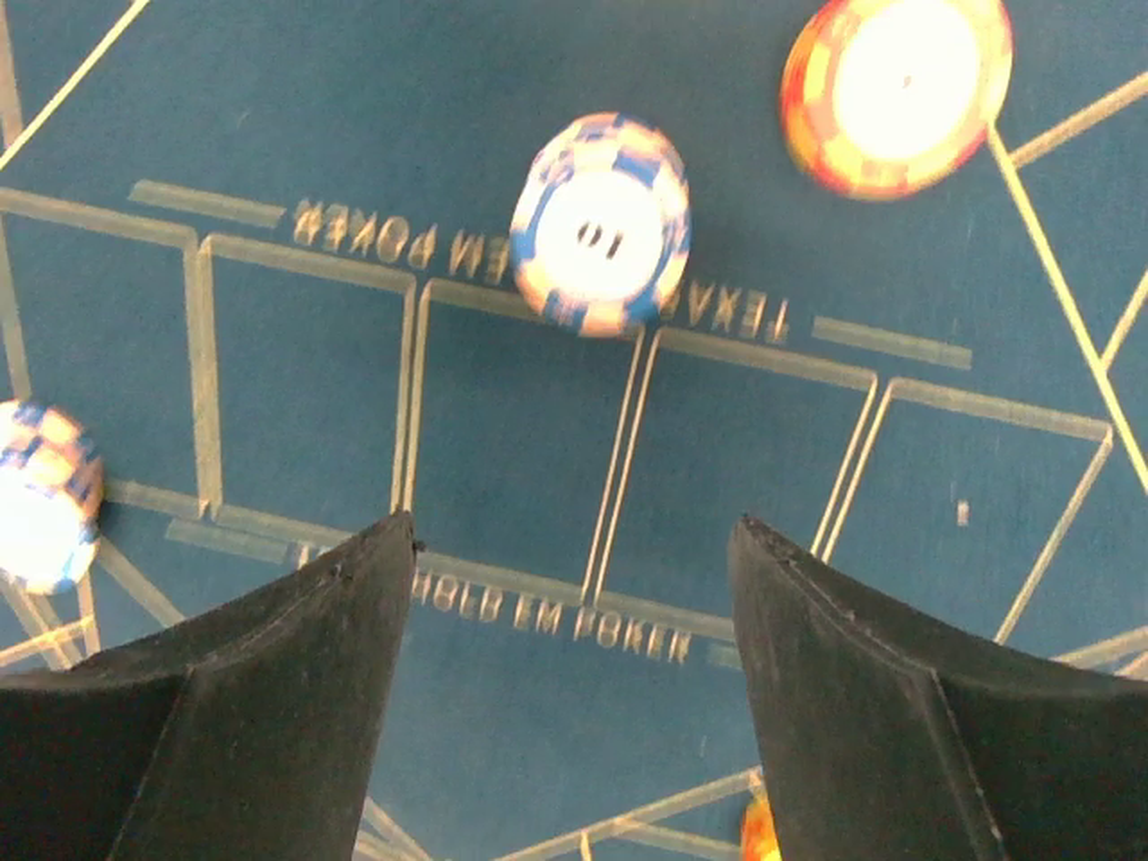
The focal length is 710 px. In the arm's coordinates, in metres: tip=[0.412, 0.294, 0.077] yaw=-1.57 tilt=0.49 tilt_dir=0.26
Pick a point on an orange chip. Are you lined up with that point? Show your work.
Orange chip: pixel (894, 85)
Going straight down, the gripper lands at: (596, 432)
Offset right in the picture ≈ 0.061 m
Offset up in the picture ≈ 0.087 m
Picture right, in the arm's axes = (cos(yaw), sin(yaw)) = (cos(-1.57), sin(-1.57)) = (0.001, -1.000)
Picture up, in the arm's axes = (-sin(yaw), cos(yaw)) = (1.000, 0.001)
Move = offset right * picture right + offset up * picture up = 0.061 * (0.001, -1.000) + 0.087 * (1.000, 0.001) = (0.087, -0.061) m
Target = tip + move = (0.412, 0.294) + (0.087, -0.061) = (0.499, 0.233) m
Distance to move = sqrt(0.087^2 + (-0.061)^2) = 0.106 m
Lined up (within 0.02 m)? 0.106 >= 0.02, so no
